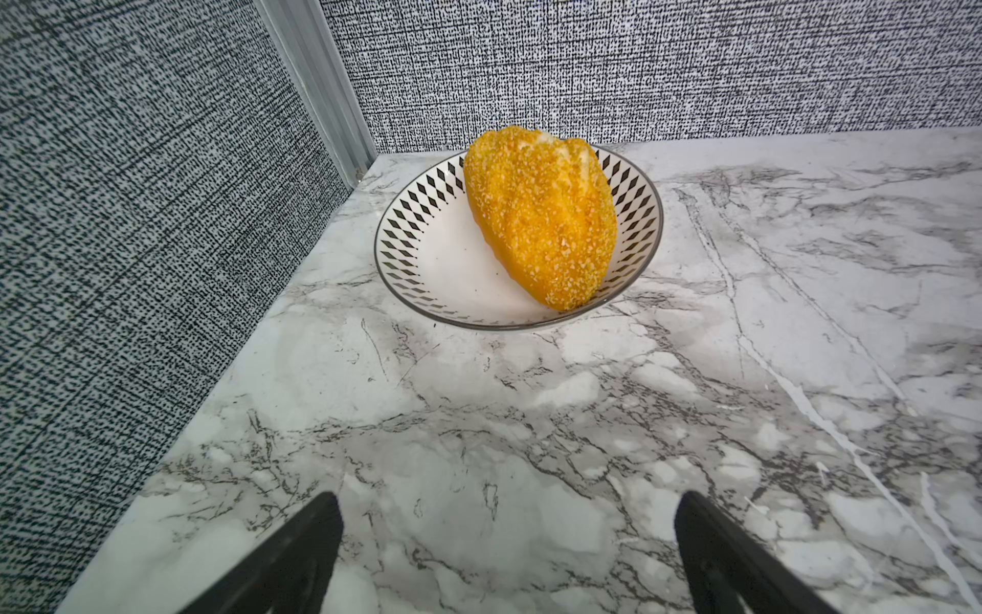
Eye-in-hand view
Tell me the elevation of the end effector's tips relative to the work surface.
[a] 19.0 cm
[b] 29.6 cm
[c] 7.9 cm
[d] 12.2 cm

c

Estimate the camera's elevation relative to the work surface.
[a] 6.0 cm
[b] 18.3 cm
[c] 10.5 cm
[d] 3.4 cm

b

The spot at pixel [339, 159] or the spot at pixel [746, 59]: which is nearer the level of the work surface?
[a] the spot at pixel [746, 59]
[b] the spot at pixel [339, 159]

b

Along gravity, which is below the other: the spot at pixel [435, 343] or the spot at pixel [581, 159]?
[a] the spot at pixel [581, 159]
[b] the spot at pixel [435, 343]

b

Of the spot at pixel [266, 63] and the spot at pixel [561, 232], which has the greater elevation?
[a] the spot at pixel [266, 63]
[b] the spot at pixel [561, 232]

a

